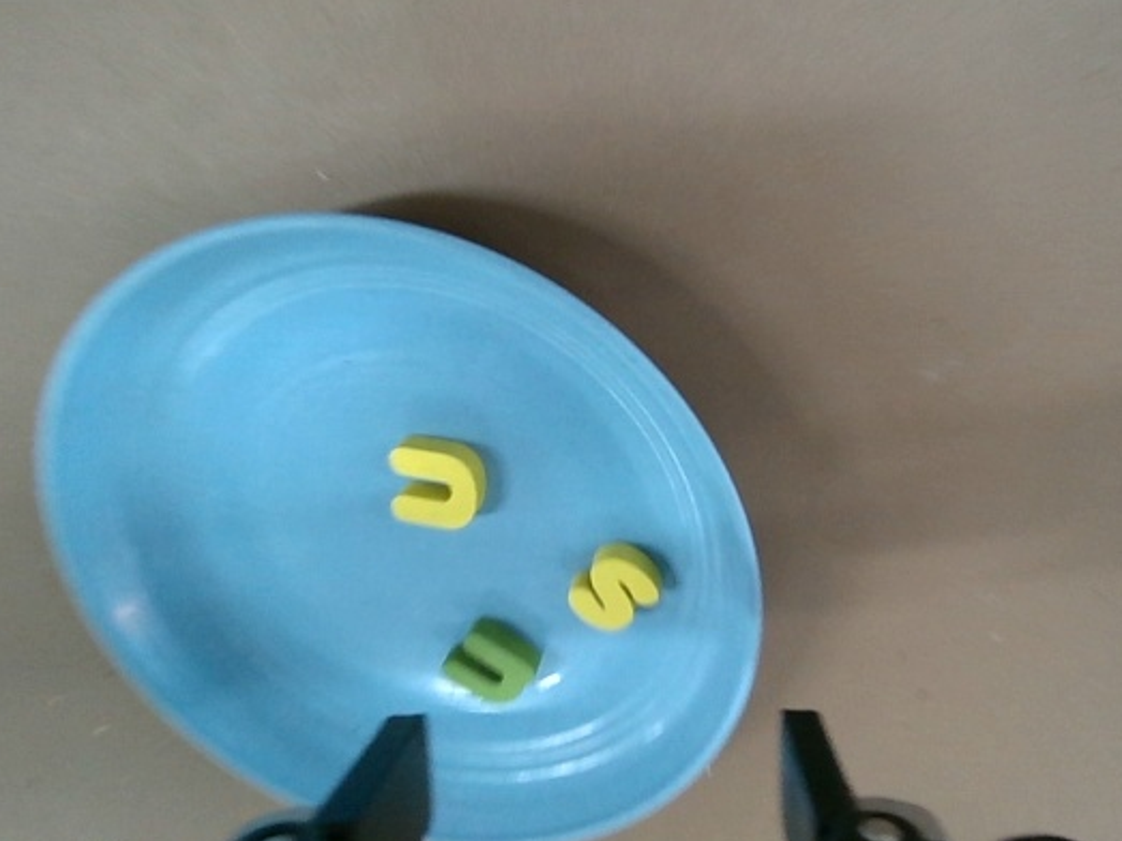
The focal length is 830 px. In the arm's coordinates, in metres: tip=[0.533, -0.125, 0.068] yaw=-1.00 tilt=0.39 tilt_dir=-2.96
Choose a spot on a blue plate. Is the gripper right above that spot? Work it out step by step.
Blue plate: pixel (224, 380)
Where the gripper would land: (657, 558)
Offset right in the picture ≈ -0.116 m
Offset up in the picture ≈ 0.046 m
Picture right, in the arm's axes = (cos(yaw), sin(yaw)) = (cos(-1.00), sin(-1.00)) = (0.540, -0.841)
Picture up, in the arm's axes = (-sin(yaw), cos(yaw)) = (0.841, 0.540)
Move = offset right * picture right + offset up * picture up = -0.116 * (0.540, -0.841) + 0.046 * (0.841, 0.540) = (-0.024, 0.122) m
New position = tip + move = (0.533, -0.125) + (-0.024, 0.122) = (0.509, -0.003) m
Length of the move = sqrt((-0.024)^2 + 0.122^2) = 0.124 m
Lined up (within 0.02 m)? 0.124 >= 0.02, so no
